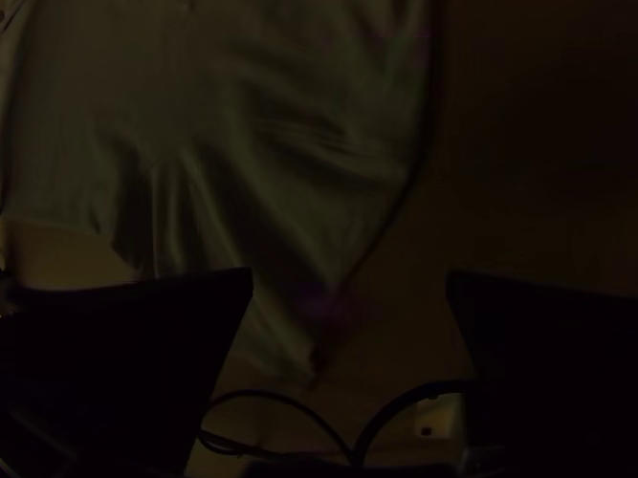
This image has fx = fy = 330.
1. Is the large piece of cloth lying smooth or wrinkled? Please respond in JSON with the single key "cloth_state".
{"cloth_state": "wrinkled"}
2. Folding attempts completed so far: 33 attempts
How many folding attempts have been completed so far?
33 attempts
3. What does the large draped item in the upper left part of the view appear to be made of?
It appears to be made of fabric.
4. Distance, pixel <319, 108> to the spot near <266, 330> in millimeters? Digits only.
133
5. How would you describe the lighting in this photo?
The photo is very dark and dimly lit.
